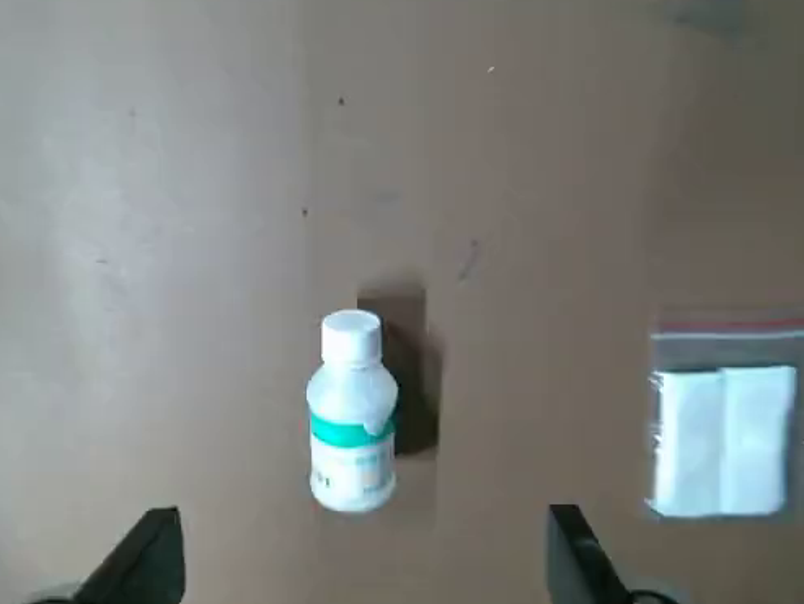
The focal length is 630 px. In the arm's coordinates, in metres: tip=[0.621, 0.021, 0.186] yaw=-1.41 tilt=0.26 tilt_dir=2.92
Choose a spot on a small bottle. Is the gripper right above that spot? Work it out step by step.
Small bottle: at (354, 390)
Where the gripper would land: (422, 278)
Gap right in the picture ≈ -0.031 m
Gap up in the picture ≈ -0.046 m
Picture right, in the arm's axes = (cos(yaw), sin(yaw)) = (cos(-1.41), sin(-1.41)) = (0.160, -0.987)
Picture up, in the arm's axes = (-sin(yaw), cos(yaw)) = (0.987, 0.160)
Move = gap right * picture right + gap up * picture up = -0.031 * (0.160, -0.987) + (-0.046) * (0.987, 0.160) = (-0.050, 0.023) m
Target = tip + move = (0.621, 0.021) + (-0.050, 0.023) = (0.571, 0.044) m
Distance to move = sqrt((-0.050)^2 + 0.023^2) = 0.055 m
Lined up (within 0.02 m)? 0.055 >= 0.02, so no
